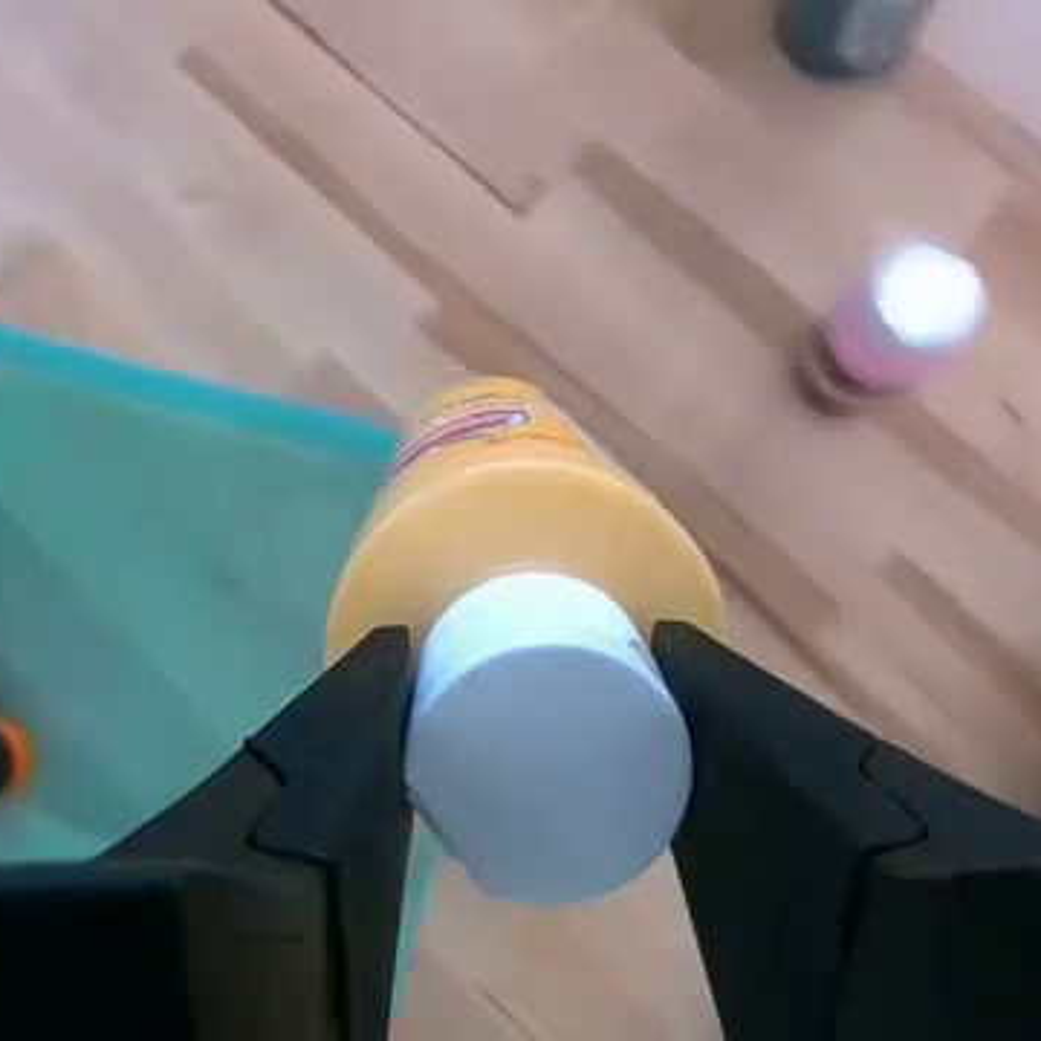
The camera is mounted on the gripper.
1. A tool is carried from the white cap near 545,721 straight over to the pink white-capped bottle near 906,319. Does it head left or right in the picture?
right
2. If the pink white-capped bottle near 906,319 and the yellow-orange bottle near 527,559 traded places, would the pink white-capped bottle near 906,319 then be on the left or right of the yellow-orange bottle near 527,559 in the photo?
left
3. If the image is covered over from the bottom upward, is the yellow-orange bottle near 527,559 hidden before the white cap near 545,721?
no
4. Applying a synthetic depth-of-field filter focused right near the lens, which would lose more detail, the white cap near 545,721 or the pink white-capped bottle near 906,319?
the pink white-capped bottle
